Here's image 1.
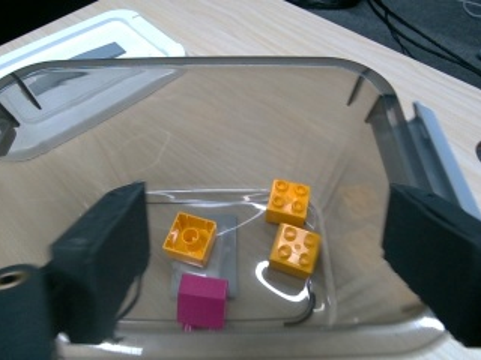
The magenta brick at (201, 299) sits 0.213 m from the camera.
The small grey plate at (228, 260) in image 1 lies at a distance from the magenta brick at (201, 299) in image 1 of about 0.053 m.
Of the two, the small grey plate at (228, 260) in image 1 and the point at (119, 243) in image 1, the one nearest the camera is the point at (119, 243) in image 1.
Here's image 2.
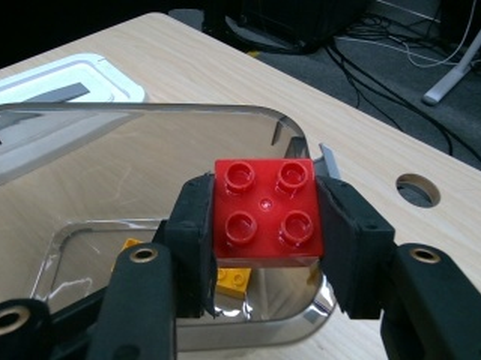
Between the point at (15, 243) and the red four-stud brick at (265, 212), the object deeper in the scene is the point at (15, 243).
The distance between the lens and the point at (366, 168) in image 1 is 0.199 m.
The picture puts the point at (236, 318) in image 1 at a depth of 0.238 m.
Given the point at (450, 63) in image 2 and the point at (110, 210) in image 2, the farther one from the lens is the point at (450, 63) in image 2.
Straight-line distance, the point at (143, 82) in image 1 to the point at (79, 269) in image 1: 0.173 m.
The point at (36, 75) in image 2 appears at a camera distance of 0.449 m.
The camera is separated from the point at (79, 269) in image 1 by 0.062 m.
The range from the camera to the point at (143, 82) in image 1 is 0.212 m.
